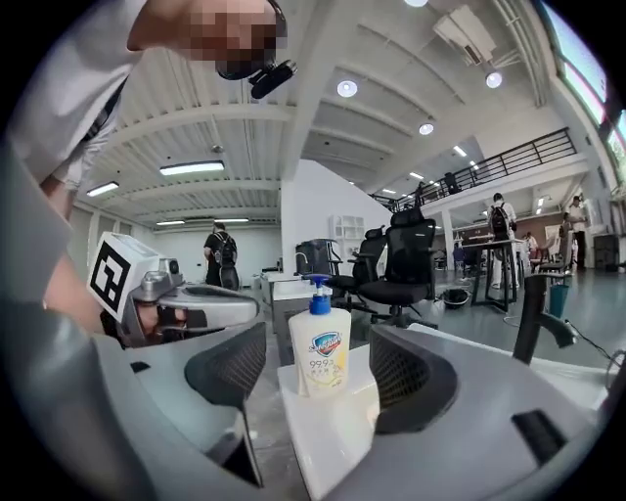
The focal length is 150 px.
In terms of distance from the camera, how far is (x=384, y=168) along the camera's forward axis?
258.36 inches

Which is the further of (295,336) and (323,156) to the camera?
(323,156)

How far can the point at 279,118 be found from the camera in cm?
144.7

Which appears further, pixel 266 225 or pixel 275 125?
pixel 266 225

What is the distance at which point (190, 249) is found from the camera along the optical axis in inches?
184.04

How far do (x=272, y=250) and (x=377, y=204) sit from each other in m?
4.103

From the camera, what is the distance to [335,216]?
3.876m

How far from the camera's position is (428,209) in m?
5.046

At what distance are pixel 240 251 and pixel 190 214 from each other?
7.272 ft

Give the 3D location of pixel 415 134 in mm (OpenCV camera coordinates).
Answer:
(4296, -5229, 4705)

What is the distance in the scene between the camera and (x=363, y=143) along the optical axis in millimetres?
5380

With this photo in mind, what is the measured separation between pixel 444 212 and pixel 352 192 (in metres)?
3.818

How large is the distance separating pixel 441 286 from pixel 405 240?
8.054 ft

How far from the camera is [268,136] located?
190.7 centimetres

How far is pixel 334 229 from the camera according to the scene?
3838 mm

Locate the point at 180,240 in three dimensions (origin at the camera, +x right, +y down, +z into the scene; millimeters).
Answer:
(-5305, -531, 4532)

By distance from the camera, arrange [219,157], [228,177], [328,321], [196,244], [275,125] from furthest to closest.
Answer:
[196,244] > [228,177] > [219,157] > [275,125] > [328,321]
